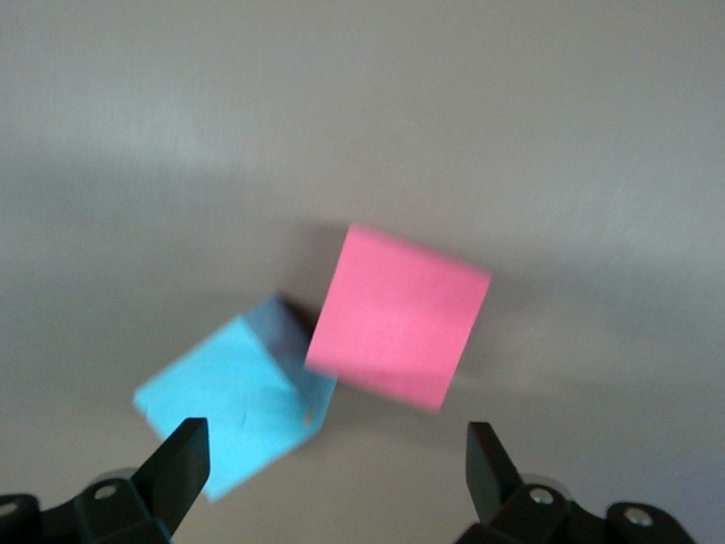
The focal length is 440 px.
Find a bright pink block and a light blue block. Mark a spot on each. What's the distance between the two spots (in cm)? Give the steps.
Bright pink block: at (403, 303), depth ≈ 17.3 cm
Light blue block: at (242, 380), depth ≈ 18.4 cm
Gap in the image plane ≈ 7.4 cm
Depth gap = 18.4 − 17.3 = 1.1 cm
Total distance = √(gap in the image plane² + depth gap²) = √(7.4² + 1.1²) = 7.5 cm
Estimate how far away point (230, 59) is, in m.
0.220
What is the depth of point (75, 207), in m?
0.237
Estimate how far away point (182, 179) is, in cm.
23.1
